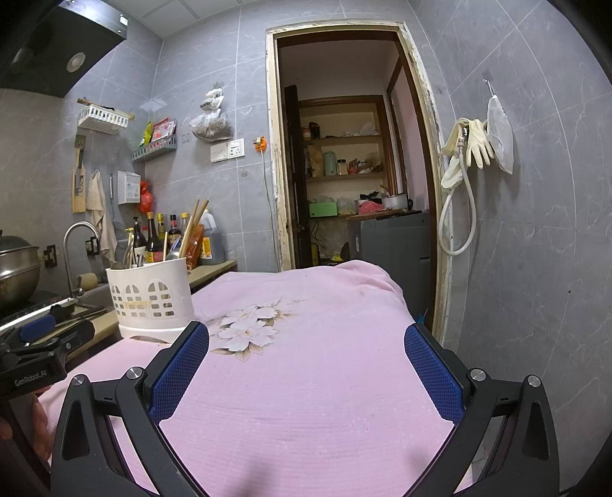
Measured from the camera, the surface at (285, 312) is 0.423 m away.
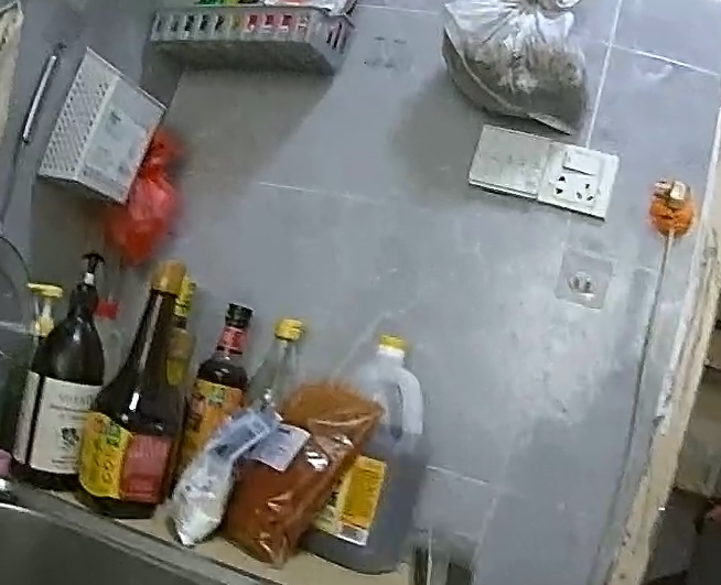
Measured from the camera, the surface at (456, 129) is 0.850 m away.
